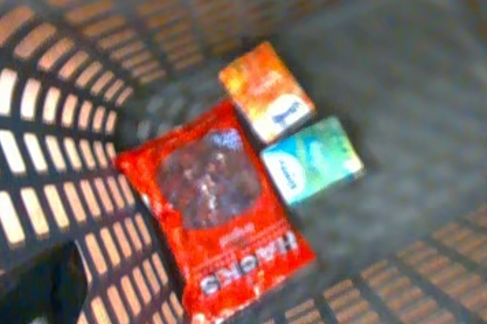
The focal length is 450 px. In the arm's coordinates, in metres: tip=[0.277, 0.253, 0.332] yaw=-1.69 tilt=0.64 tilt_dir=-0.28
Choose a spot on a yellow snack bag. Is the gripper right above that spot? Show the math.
Yellow snack bag: at (275, 105)
Spot straight below the gripper: (260, 202)
Gap right in the image: about 0.010 m
Gap up in the image: about 0.084 m
Image right, in the arm's axes = (cos(yaw), sin(yaw)) = (cos(-1.69), sin(-1.69)) = (-0.119, -0.993)
Image up, in the arm's axes = (-sin(yaw), cos(yaw)) = (0.993, -0.119)
Move = gap right * image right + gap up * image up = 0.010 * (-0.119, -0.993) + 0.084 * (0.993, -0.119) = (0.082, -0.020) m
New position = tip + move = (0.277, 0.253) + (0.082, -0.020) = (0.359, 0.233) m
Length of the move = sqrt(0.082^2 + (-0.020)^2) = 0.084 m
Lined up (within 0.02 m)? 0.084 >= 0.02, so no
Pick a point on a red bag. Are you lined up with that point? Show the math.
Red bag: at (240, 249)
Spot straight below the gripper: (260, 202)
Gap right in the image: about -0.016 m
Gap up in the image: about -0.038 m
Image right, in the arm's axes = (cos(yaw), sin(yaw)) = (cos(-1.69), sin(-1.69)) = (-0.119, -0.993)
Image up, in the arm's axes = (-sin(yaw), cos(yaw)) = (0.993, -0.119)
Move = gap right * image right + gap up * image up = -0.016 * (-0.119, -0.993) + (-0.038) * (0.993, -0.119) = (-0.036, 0.020) m
New position = tip + move = (0.277, 0.253) + (-0.036, 0.020) = (0.241, 0.273) m
Length of the move = sqrt((-0.036)^2 + 0.020^2) = 0.041 m
Lined up (within 0.02 m)? 0.041 >= 0.02, so no
